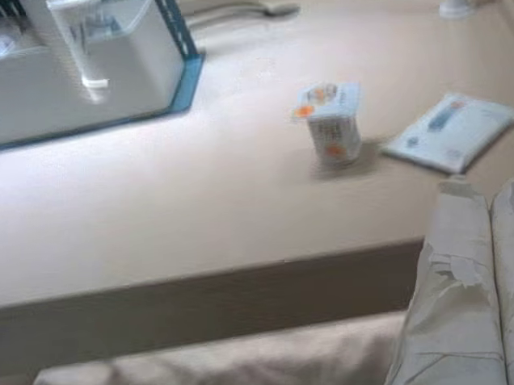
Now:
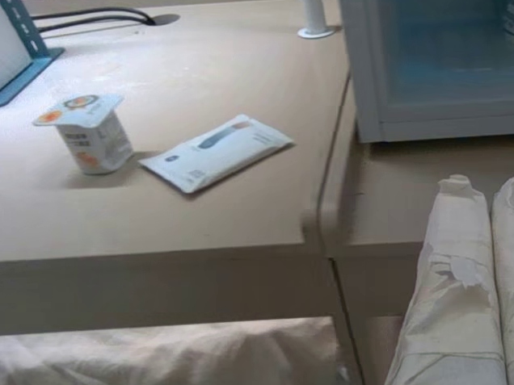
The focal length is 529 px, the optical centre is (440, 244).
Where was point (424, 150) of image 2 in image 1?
out of view
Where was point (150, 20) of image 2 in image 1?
[270, 13]
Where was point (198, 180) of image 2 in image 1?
[460, 159]
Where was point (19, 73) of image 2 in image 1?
[181, 78]
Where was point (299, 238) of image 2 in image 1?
out of view
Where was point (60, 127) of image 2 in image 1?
[313, 120]
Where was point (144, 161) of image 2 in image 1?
[384, 147]
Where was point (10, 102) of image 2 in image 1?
[192, 106]
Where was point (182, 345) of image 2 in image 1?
[368, 333]
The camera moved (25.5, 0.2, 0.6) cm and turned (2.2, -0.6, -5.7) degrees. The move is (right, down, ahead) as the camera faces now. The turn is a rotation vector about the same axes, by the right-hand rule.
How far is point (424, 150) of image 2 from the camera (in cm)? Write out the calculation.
Same point in image 1: out of view, so can't triangulate
Estimated depth ~ 52.5 cm
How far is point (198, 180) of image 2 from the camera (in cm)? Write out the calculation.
Same point in image 1: (460, 159)
Lens distortion: small
Without the rotation = (460, 159) rotated by (-2.2, 0.6, 5.7) degrees = (473, 182)
Disparity in x = 473 - 198 = 275 px
Pixels from centre = 473 - 440 = 33 px
Depth = (focal length * move right - pixels from centre * move ahead) / disparity = (529 * 25.5 - 33 * 0.6) / 275 = (13489.5 - 19.8) / 275 = 13469.7 / 275 = 49.0 cm
